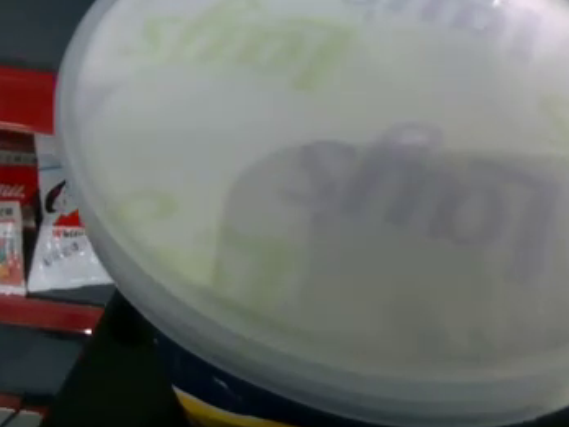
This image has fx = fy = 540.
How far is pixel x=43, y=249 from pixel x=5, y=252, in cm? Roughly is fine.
roughly 5 centimetres
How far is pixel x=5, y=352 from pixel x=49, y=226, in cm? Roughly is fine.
roughly 47 centimetres
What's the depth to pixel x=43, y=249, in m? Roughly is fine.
I'd say 0.67 metres.
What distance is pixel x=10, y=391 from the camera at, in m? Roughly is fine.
0.98 metres or so.
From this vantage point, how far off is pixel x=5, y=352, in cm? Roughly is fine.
I'd say 100 centimetres.
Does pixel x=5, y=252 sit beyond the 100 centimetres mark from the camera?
No.
